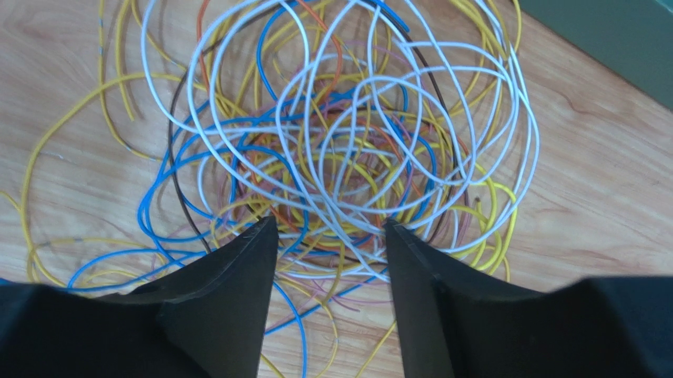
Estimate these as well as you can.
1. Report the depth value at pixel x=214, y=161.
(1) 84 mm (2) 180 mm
(2) 180 mm
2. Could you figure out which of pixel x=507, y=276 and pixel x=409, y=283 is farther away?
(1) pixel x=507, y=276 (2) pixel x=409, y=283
(1) pixel x=507, y=276
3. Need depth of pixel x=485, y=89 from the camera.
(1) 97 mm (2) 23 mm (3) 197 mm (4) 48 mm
(3) 197 mm
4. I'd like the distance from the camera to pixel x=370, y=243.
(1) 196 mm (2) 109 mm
(1) 196 mm
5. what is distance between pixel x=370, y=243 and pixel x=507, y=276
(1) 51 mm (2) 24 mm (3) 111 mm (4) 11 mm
(3) 111 mm
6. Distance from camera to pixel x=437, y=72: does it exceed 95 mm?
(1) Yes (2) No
(1) Yes
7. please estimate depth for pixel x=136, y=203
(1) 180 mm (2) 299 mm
(1) 180 mm
